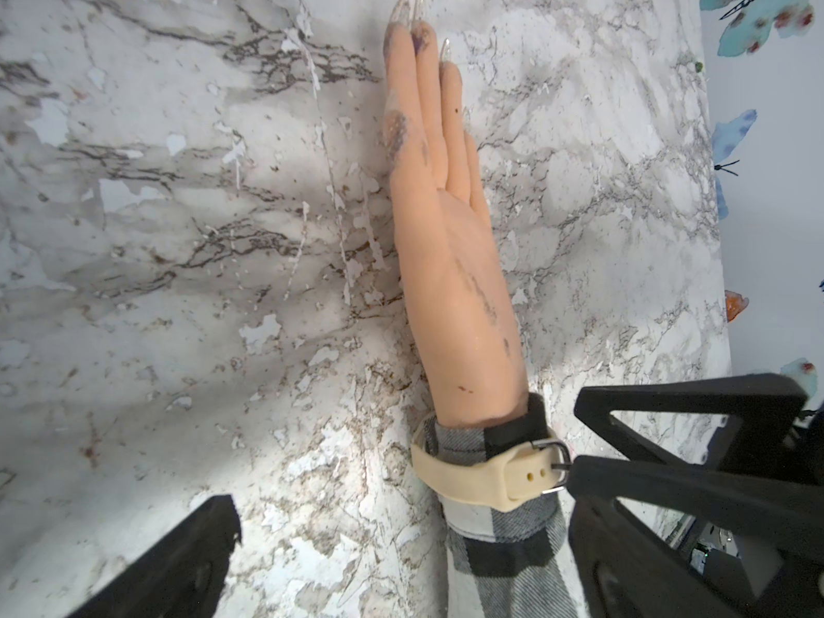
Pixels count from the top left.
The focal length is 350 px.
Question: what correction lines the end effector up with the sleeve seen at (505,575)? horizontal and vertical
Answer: Right: 1.7 inches, down: 2.6 inches.

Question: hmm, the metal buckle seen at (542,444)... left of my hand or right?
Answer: Right.

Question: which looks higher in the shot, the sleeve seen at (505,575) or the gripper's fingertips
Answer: The gripper's fingertips.

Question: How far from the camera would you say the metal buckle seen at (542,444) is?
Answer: About 5.8 inches.

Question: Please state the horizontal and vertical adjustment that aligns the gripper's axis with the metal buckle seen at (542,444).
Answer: Right: 2.4 inches, down: 1.0 inches.

